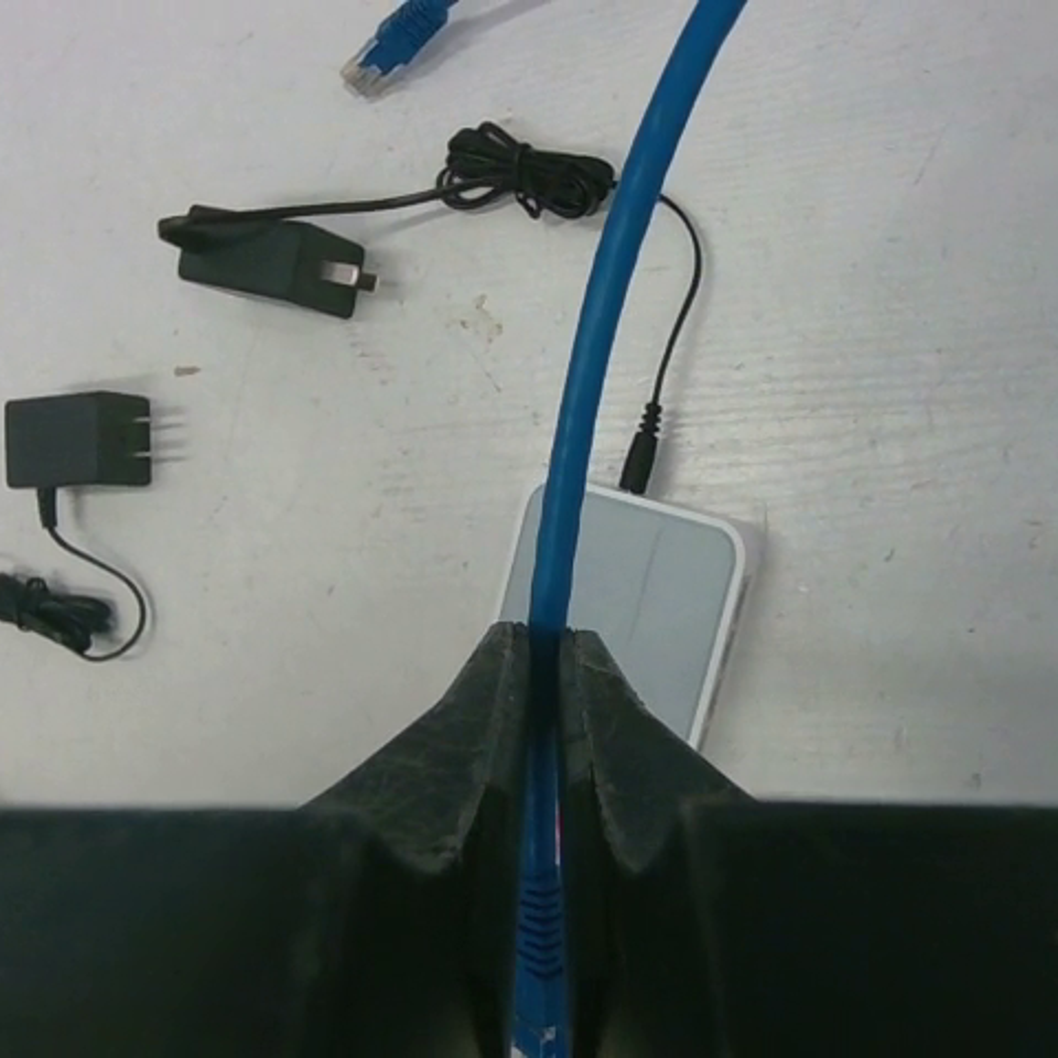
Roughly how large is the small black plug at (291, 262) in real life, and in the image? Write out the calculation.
True size ~ 6.8 cm
Opposite edges: (162, 233), (375, 282)
Size in pixels = sqrt((375 - 162)**2 + (282 - 233)**2) = 219 px
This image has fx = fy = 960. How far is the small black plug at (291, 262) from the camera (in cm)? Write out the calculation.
Distance from the camera = focal length * true size / size in pixels = 960 * 6.8 / 219 = 29.8 cm
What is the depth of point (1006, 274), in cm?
25.5
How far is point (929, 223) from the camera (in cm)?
26.2
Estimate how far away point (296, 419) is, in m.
0.34
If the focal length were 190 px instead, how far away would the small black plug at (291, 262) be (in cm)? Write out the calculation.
Distance from the camera = focal length * true size / size in pixels = 190 * 6.8 / 219 = 5.9 cm
